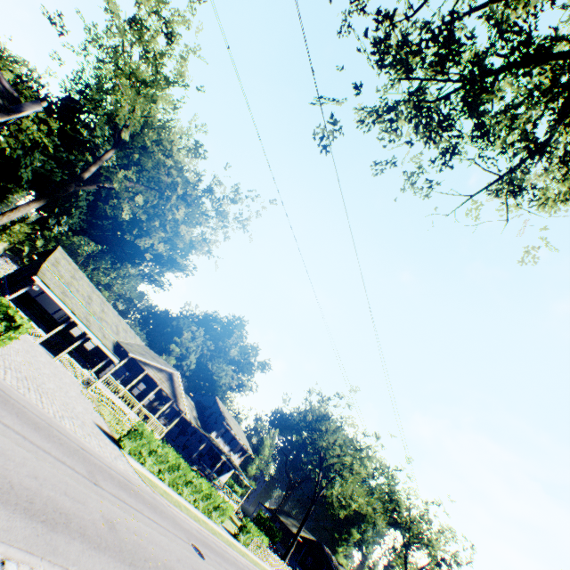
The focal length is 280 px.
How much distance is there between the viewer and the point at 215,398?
5172cm

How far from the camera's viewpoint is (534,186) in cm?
900

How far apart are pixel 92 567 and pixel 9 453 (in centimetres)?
401

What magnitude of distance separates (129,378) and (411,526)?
6488 centimetres

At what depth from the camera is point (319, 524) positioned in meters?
79.3

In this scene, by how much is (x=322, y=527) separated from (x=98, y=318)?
283ft

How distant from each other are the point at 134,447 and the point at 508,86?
25.9m

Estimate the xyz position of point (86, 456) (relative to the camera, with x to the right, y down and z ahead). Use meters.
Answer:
(-9.15, 7.92, 13.16)

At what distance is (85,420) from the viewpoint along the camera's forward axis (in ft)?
57.7

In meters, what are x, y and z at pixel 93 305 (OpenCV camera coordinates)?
(-20.20, 2.20, 30.00)

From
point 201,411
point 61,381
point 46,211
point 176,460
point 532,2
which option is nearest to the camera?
point 532,2

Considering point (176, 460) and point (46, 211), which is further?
point (46, 211)

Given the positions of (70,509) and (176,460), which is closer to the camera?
(70,509)

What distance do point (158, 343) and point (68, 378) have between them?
1850 inches

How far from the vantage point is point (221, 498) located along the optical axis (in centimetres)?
2597

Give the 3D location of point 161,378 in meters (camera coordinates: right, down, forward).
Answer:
(-13.34, 10.16, 30.83)

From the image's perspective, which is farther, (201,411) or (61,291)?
(201,411)

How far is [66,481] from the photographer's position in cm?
983

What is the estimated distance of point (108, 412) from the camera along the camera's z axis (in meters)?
25.7

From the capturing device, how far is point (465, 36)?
16.8 feet

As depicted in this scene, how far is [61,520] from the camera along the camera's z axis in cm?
786

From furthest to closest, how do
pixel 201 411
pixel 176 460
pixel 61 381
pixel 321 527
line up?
pixel 321 527, pixel 201 411, pixel 176 460, pixel 61 381

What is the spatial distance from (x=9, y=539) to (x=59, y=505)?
2.81m
